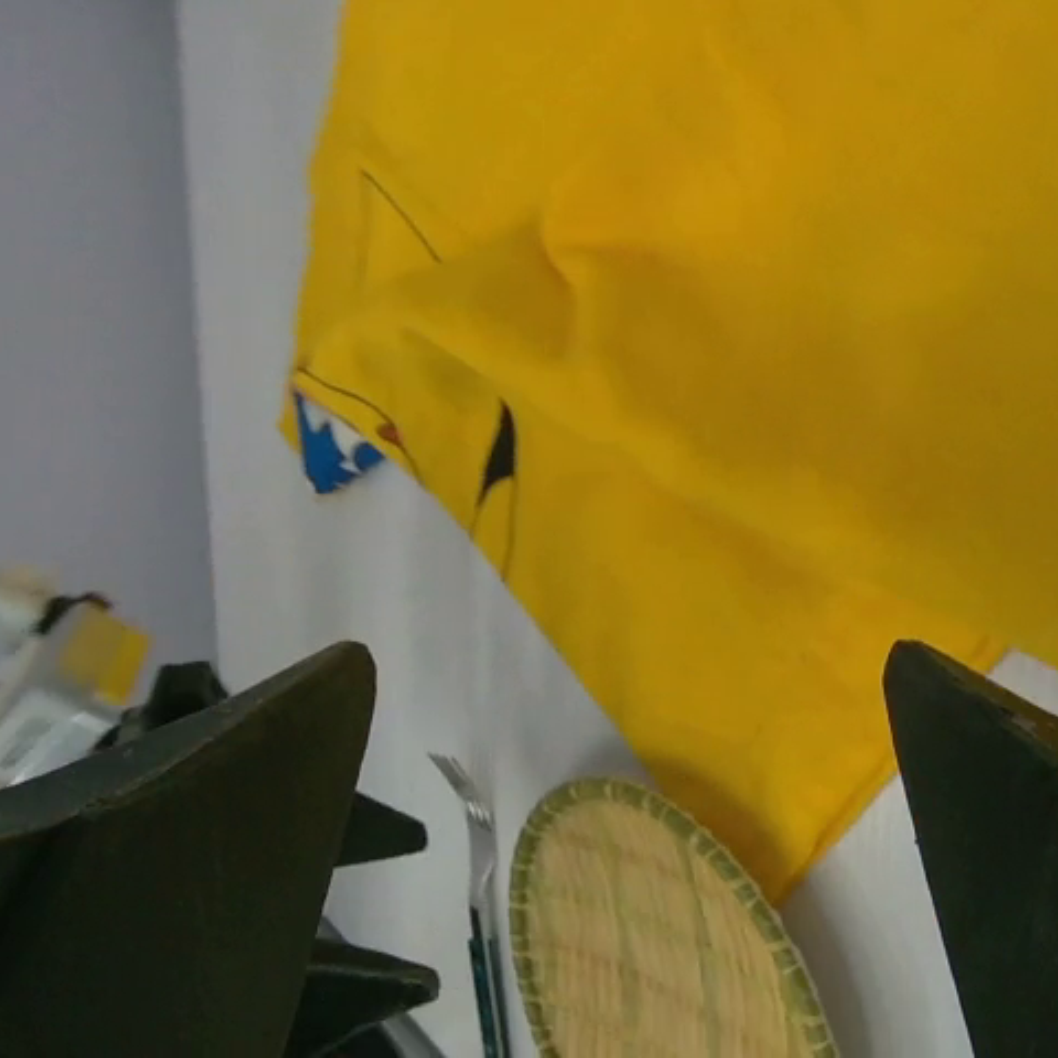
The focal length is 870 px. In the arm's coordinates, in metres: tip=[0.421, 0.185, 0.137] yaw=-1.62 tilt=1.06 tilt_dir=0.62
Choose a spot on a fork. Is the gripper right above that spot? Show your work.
Fork: at (486, 964)
Spot straight below the gripper: (961, 580)
Gap right in the image: about -0.246 m
Gap up in the image: about -0.232 m
Image right, in the arm's axes = (cos(yaw), sin(yaw)) = (cos(-1.62), sin(-1.62)) = (-0.049, -0.999)
Image up, in the arm's axes = (-sin(yaw), cos(yaw)) = (0.999, -0.049)
Move = gap right * image right + gap up * image up = -0.246 * (-0.049, -0.999) + (-0.232) * (0.999, -0.049) = (-0.220, 0.257) m
Goal = tip + move = (0.421, 0.185) + (-0.220, 0.257) = (0.201, 0.442) m
Distance to move = sqrt((-0.220)^2 + 0.257^2) = 0.338 m
Lined up (within 0.02 m)? 0.338 >= 0.02, so no
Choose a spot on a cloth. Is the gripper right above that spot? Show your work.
Cloth: at (799, 329)
Spot straight below the gripper: (961, 580)
Gap right in the image: about -0.053 m
Gap up in the image: about 0.069 m
Image right, in the arm's axes = (cos(yaw), sin(yaw)) = (cos(-1.62), sin(-1.62)) = (-0.049, -0.999)
Image up, in the arm's axes = (-sin(yaw), cos(yaw)) = (0.999, -0.049)
Move = gap right * image right + gap up * image up = -0.053 * (-0.049, -0.999) + 0.069 * (0.999, -0.049) = (0.072, 0.050) m
Goal = tip + move = (0.421, 0.185) + (0.072, 0.050) = (0.493, 0.235) m
Distance to move = sqrt(0.072^2 + 0.050^2) = 0.088 m
Lined up (within 0.02 m)? 0.088 >= 0.02, so no
